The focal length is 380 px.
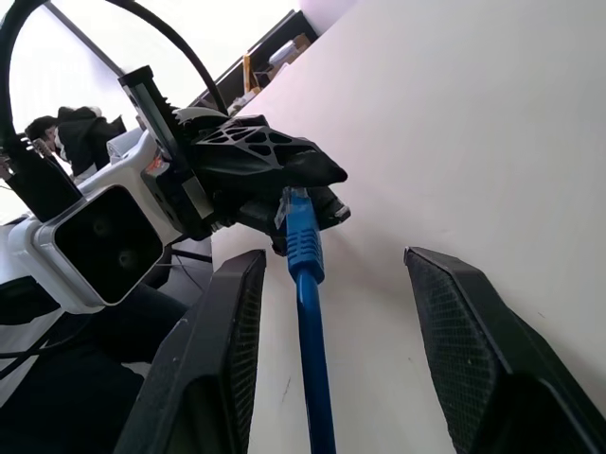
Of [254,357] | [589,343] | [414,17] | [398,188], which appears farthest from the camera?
[414,17]

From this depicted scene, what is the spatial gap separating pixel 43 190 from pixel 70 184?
0.038 feet

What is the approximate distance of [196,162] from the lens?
0.161m

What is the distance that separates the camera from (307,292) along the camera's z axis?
0.085 meters

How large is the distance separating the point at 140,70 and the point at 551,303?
0.190 m

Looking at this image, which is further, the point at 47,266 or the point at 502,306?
the point at 47,266

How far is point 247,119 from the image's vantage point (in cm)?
17.6

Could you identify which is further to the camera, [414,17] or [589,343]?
[414,17]

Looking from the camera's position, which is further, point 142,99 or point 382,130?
point 382,130

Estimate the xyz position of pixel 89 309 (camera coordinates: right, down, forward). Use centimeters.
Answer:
(-9.1, 3.6, 16.1)

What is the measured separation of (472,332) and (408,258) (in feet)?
0.175

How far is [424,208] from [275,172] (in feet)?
0.421

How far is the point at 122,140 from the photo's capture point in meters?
0.231

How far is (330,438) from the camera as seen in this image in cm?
7.4

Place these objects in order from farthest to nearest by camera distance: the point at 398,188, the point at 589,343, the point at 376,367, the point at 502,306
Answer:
the point at 398,188, the point at 376,367, the point at 589,343, the point at 502,306

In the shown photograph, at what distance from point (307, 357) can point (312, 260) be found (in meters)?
0.023

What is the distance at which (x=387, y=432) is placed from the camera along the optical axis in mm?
150

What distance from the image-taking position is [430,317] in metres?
0.088

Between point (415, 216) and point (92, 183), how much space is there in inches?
6.87

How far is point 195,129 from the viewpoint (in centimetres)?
18.3

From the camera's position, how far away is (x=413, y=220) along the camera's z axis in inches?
8.84

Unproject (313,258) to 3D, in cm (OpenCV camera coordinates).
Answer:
(0.3, 0.8, 9.0)

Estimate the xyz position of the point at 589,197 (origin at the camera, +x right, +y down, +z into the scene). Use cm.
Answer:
(13.0, -1.4, 16.7)
